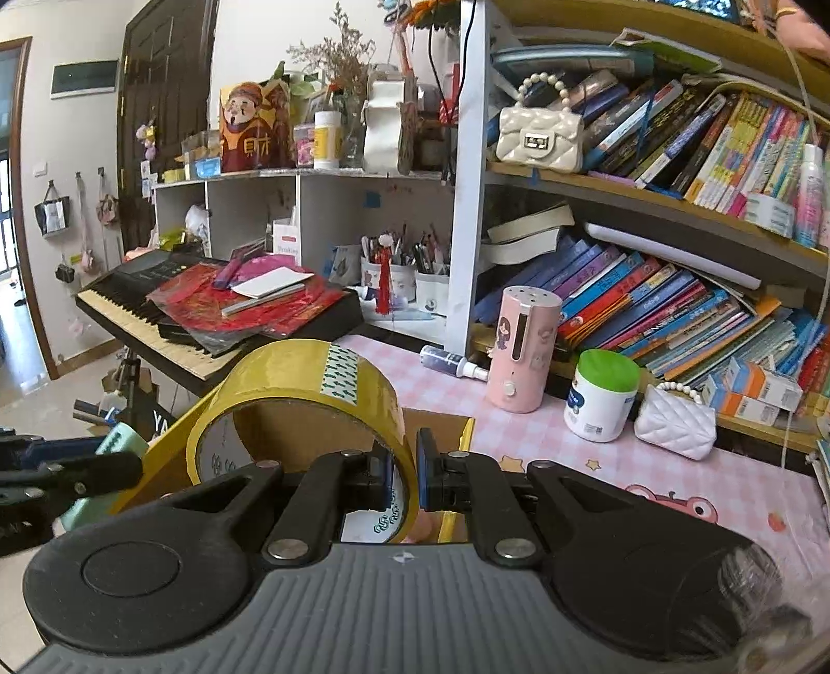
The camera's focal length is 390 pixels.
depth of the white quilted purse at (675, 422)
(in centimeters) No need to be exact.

It's 40 cm away.

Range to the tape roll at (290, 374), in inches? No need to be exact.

Around 4 in.

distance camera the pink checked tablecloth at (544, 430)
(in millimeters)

Approximately 481 mm.

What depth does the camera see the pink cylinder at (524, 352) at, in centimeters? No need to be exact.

About 47 cm.

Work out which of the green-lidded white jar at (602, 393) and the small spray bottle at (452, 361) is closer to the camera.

The green-lidded white jar is closest.

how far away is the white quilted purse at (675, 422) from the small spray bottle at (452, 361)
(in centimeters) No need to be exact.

Just about 34 cm.

